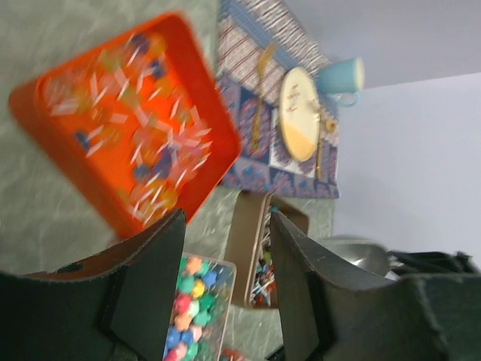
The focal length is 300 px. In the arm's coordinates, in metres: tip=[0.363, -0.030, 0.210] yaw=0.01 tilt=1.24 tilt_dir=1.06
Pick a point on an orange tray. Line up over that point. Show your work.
Orange tray: at (99, 174)
Where the gripper would land: (56, 210)
Gap right in the picture ≈ 0.005 m
Gap up in the picture ≈ 0.029 m
Picture right, in the arm's axes = (cos(yaw), sin(yaw)) = (cos(0.01), sin(0.01)) = (1.000, 0.010)
Picture up, in the arm's axes = (-sin(yaw), cos(yaw)) = (-0.010, 1.000)
Move = gap right × picture right + gap up × picture up = 0.005 × (1.000, 0.010) + 0.029 × (-0.010, 1.000) = (0.005, 0.029) m
Target = tip + move = (0.363, -0.030) + (0.005, 0.029) = (0.368, -0.001) m
Length of the move = √(0.005² + 0.029²) = 0.029 m
Lined up to begin with (within 0.02 m)? 0.029 ≥ 0.02, so no
